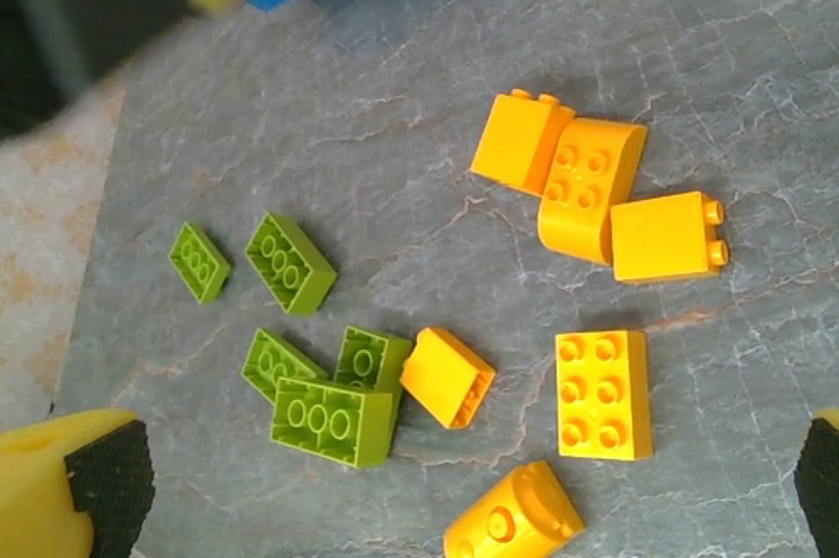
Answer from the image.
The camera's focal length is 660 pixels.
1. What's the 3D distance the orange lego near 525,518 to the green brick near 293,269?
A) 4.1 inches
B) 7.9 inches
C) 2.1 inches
B
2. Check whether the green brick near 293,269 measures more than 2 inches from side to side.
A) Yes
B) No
B
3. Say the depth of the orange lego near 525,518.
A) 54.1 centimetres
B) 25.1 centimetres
B
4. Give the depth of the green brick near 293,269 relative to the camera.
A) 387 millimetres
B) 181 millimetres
A
